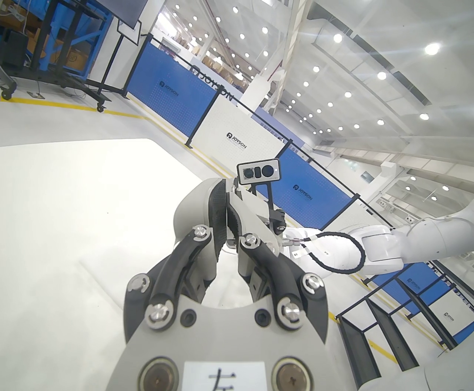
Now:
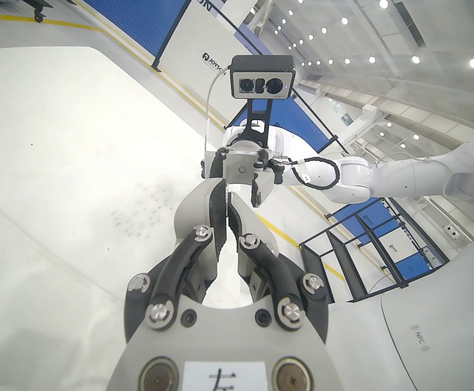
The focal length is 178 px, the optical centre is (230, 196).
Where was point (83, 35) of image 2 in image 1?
[134, 122]
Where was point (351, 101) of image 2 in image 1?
[368, 160]
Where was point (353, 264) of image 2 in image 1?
[403, 339]
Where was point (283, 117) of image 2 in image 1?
[301, 180]
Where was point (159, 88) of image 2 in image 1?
[190, 160]
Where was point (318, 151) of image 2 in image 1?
[342, 210]
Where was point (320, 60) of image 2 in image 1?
[330, 128]
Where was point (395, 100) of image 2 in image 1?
[412, 155]
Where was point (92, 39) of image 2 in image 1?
[141, 125]
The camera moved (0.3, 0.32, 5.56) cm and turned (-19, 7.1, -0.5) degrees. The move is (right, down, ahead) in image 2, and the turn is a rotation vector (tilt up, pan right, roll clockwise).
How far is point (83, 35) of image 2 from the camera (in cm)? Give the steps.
Same point in image 1: (134, 122)
Lens distortion: too large to triangulate
Estimated depth ~ 177.3 cm
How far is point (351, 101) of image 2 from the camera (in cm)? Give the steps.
Same point in image 1: (368, 160)
Lens distortion: too large to triangulate
Estimated depth ~ 521.0 cm
